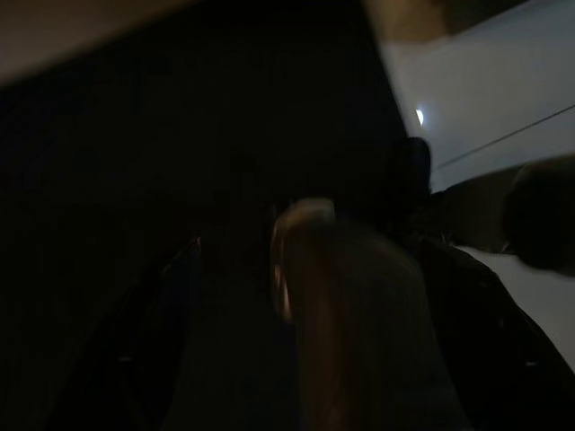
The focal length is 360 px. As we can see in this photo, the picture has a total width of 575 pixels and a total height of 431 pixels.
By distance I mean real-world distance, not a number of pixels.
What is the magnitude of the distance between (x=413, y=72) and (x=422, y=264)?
1.806ft

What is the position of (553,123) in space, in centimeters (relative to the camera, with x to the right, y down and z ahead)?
(44.4, -15.5, 59.2)

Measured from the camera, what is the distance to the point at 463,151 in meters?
0.578

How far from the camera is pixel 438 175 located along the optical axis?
57.7cm

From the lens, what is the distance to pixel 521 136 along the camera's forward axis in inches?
23.11

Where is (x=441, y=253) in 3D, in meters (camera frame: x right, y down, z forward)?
(0.040, 0.010, 0.092)

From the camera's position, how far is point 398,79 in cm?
56.6

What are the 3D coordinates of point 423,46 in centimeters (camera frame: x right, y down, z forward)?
(21.7, -27.1, 56.8)

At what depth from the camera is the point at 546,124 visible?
59.1cm

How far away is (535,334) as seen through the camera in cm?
6.7

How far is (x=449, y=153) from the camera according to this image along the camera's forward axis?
1.891 ft

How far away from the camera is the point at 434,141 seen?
0.573m

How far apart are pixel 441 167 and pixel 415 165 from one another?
0.104 metres

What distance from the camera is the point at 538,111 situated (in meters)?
0.589
